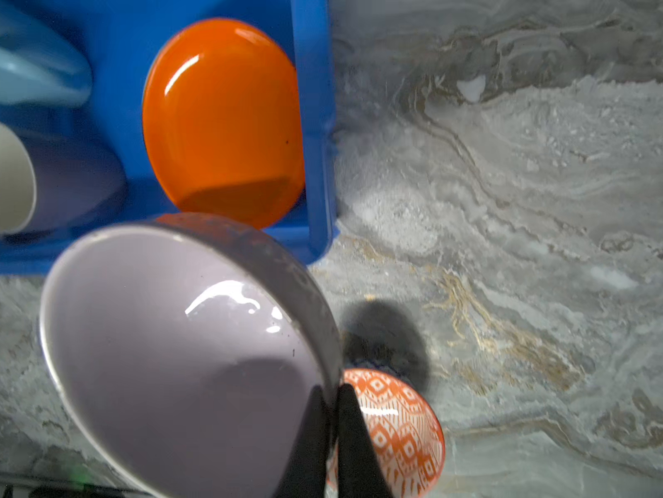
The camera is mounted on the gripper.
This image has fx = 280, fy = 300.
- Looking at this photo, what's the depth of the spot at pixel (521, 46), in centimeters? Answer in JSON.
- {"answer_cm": 20.8}
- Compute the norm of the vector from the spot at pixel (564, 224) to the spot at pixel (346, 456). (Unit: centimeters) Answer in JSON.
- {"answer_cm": 24.8}
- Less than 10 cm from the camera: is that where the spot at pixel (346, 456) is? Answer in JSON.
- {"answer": true}
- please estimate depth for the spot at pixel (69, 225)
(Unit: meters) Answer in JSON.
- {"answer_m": 0.271}
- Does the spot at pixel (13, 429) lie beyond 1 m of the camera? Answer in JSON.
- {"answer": false}
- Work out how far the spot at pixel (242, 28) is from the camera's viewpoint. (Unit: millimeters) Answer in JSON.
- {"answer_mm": 202}
